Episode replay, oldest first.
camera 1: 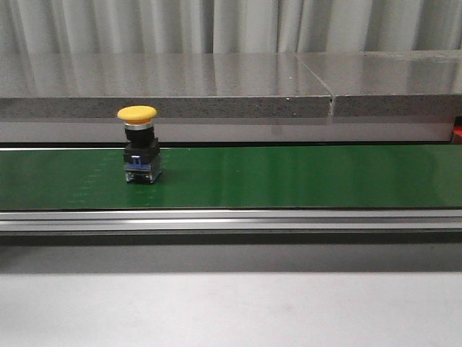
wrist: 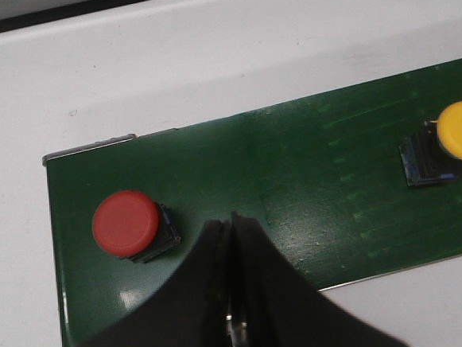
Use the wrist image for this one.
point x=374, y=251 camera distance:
287 mm
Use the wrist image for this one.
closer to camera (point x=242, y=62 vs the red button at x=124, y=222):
the red button at x=124, y=222
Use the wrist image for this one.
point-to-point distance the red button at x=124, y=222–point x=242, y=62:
232 mm
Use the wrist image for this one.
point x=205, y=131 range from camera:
317 mm
